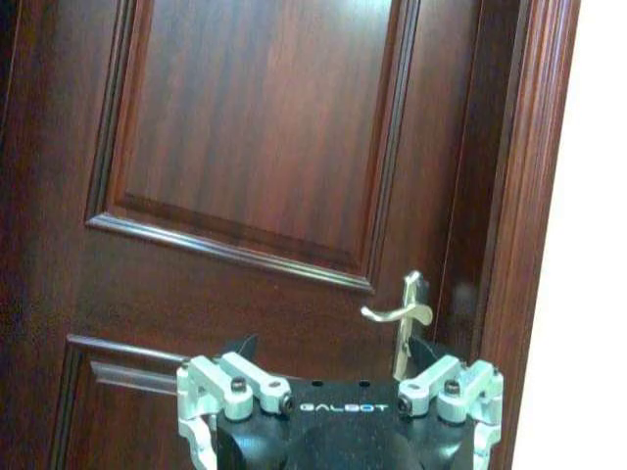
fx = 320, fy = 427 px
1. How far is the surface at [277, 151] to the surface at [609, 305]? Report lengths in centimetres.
It comes to 55 centimetres.
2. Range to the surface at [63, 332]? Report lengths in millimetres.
Estimated at 452 millimetres.
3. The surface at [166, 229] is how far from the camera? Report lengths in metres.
Roughly 0.47 metres.
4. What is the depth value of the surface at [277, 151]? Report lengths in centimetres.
Estimated at 50 centimetres.
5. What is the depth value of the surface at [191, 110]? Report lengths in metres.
Close to 0.47 metres.
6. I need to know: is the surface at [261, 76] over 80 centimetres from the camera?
no
